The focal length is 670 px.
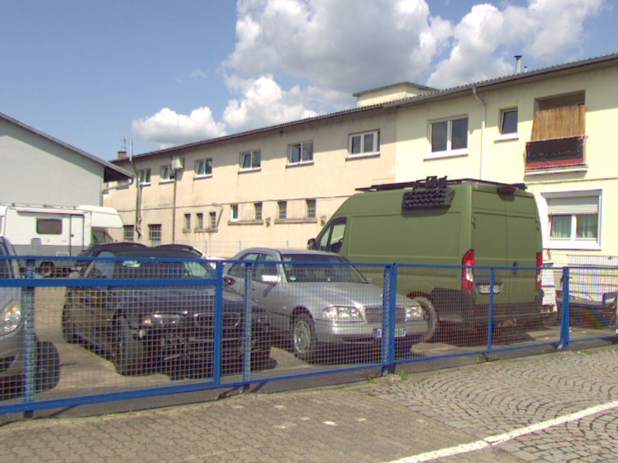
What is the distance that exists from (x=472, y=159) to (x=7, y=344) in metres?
20.7

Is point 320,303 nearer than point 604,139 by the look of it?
Yes

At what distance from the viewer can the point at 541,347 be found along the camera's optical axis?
10341 mm

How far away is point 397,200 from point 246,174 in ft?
79.2

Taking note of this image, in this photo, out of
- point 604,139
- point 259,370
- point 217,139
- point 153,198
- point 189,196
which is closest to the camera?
point 259,370

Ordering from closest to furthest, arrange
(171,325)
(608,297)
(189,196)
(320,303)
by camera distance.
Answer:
(171,325) → (320,303) → (608,297) → (189,196)

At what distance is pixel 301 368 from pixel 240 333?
34.4 inches

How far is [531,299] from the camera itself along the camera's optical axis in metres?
11.0

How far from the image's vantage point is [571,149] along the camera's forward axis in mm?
20745

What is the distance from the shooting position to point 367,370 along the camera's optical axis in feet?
25.8

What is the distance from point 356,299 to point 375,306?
0.97ft

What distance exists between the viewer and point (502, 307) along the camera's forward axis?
9.02 metres

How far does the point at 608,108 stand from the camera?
2013 centimetres

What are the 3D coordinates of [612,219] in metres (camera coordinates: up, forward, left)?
(0.34, 19.89, -9.09)

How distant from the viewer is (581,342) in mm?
11026

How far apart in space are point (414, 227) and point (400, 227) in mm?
311

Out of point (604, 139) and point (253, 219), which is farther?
point (253, 219)

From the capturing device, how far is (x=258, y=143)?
34175 millimetres

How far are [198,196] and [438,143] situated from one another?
56.2ft

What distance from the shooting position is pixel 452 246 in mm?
10308

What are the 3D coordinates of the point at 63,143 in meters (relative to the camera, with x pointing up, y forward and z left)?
(4.21, 33.67, 12.20)

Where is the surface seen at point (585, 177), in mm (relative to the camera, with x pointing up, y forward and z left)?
(1576, 20594, -8523)

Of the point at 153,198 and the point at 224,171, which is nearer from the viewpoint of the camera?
the point at 224,171
